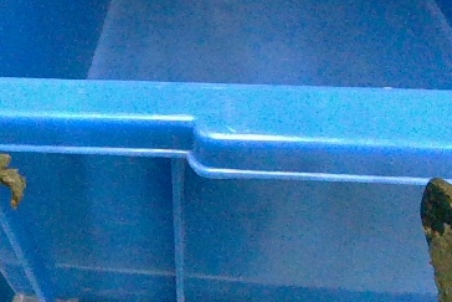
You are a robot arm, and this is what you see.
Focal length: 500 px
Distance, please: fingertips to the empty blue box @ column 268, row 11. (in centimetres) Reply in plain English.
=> Roughly 39.6 centimetres.
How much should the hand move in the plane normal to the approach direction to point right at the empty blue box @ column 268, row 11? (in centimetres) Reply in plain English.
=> It's 8.7 centimetres to the right and 11.4 centimetres down.
